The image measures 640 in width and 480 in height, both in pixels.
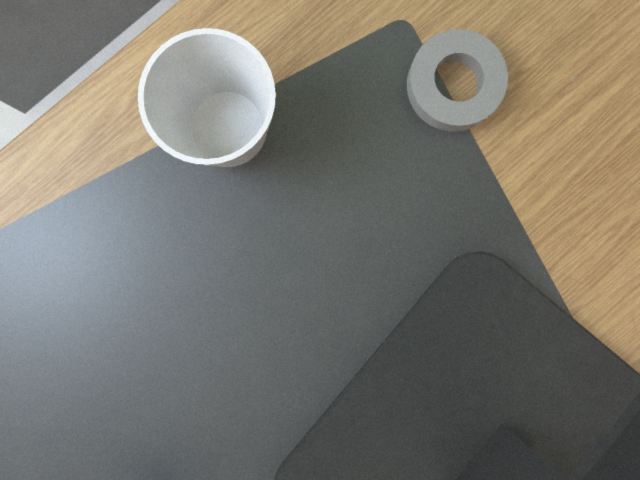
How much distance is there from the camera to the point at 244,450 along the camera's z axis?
17.72 inches

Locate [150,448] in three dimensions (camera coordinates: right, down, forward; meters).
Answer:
(-0.111, 0.137, 0.450)

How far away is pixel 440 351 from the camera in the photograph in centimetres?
44.3

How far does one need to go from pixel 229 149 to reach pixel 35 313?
0.553 ft

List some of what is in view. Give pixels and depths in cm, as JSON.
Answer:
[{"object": "cup", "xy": [207, 98], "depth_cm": 45.7}]

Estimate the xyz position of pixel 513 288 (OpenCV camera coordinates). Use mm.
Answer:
(126, 31, 445)

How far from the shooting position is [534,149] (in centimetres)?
46.0

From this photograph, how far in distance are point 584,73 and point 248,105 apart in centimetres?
22.7

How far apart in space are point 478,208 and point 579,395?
0.137 meters

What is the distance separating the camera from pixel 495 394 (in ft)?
1.448

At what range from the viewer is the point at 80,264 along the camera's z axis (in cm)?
45.6

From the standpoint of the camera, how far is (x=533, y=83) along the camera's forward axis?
1.515ft

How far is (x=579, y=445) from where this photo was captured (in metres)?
0.440

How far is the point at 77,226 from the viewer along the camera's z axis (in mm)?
458

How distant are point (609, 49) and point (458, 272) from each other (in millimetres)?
184
